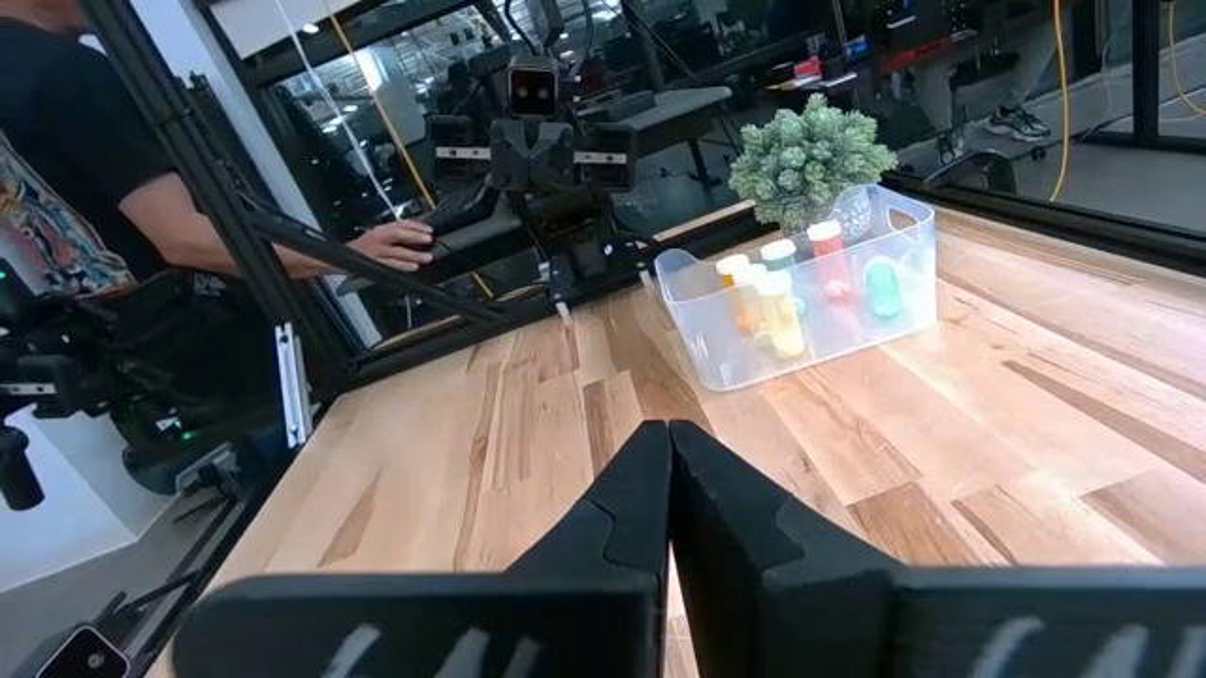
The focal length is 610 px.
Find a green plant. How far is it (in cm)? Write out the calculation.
Position in the image: (814, 153)
Edge pixels: (741, 197), (872, 118)
Span in pixels = sqrt((872 - 741)^2 + (197 - 118)^2) = 153 px
Real span: about 14.0 cm
Depth = focal length * real span / span in pixels = 610 * 14.0 / 153 = 55.8 cm
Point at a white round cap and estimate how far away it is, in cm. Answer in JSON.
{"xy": [777, 251], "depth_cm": 49.3}
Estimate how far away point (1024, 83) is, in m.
2.934
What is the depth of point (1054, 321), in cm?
39.0
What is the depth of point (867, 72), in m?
2.244
